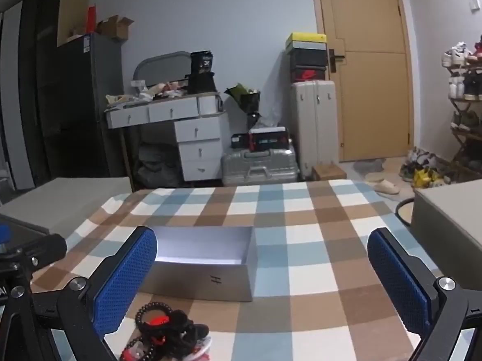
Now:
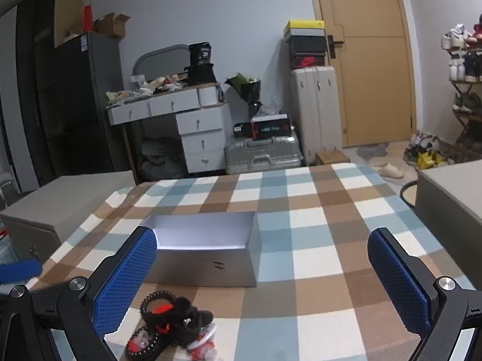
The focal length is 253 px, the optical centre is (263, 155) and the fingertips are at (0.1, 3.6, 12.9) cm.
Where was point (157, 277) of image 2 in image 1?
[152, 288]
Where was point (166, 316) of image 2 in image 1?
[162, 328]
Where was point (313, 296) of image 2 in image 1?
[308, 313]
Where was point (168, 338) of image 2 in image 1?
[163, 350]
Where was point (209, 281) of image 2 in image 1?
[205, 295]
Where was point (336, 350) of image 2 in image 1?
out of view
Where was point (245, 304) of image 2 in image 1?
[240, 319]
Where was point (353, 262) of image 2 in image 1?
[348, 280]
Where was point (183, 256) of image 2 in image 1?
[179, 269]
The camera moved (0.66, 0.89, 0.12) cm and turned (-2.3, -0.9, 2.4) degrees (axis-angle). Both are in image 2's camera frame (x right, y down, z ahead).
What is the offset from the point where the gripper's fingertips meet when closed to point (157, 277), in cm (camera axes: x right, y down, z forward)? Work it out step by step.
Match in image 1: (152, 288)
Lens distortion: too large to triangulate
Depth by eye ≈ 30.3 cm
Right of the camera ≈ -14.9 cm
Down from the camera ≈ 17.1 cm
From the fingertips = (right, down, depth) - fingertips = (-14.9, 17.1, 30.3) - (0.1, 3.6, 12.9) = (-15.0, 13.5, 17.4) cm
Would closing now pinch that exact spot? no
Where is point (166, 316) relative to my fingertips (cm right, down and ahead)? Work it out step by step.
Match in image 1: (162, 328)
Lens distortion: too large to triangulate
Depth by eye ≈ 21.2 cm
Right of the camera ≈ -10.1 cm
Down from the camera ≈ 16.9 cm
From the fingertips = (right, down, depth) - fingertips = (-10.1, 16.9, 21.2) - (0.1, 3.6, 12.9) = (-10.2, 13.3, 8.3) cm
Would closing now pinch that exact spot? no
